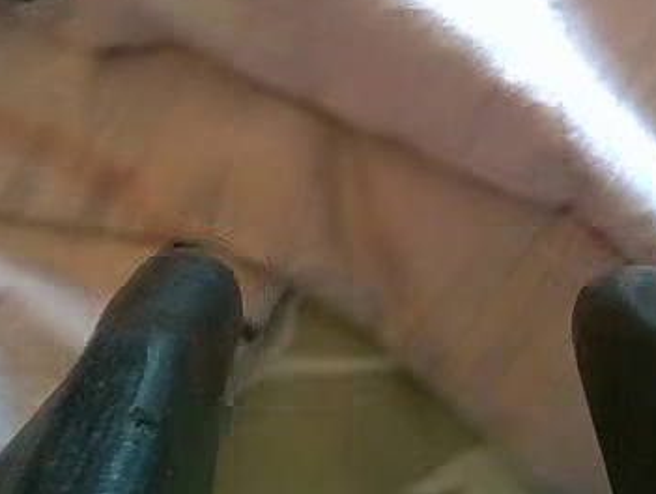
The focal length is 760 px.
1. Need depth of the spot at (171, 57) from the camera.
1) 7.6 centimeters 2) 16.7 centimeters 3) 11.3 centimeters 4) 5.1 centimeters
2) 16.7 centimeters
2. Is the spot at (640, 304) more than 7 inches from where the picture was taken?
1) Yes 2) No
2) No
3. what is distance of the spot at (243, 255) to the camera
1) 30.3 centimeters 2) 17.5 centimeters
2) 17.5 centimeters
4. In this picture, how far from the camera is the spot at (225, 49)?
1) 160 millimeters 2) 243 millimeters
1) 160 millimeters
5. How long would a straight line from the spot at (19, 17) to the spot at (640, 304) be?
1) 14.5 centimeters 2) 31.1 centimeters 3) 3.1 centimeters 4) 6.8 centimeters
1) 14.5 centimeters
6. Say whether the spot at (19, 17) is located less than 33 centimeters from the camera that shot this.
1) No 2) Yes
2) Yes
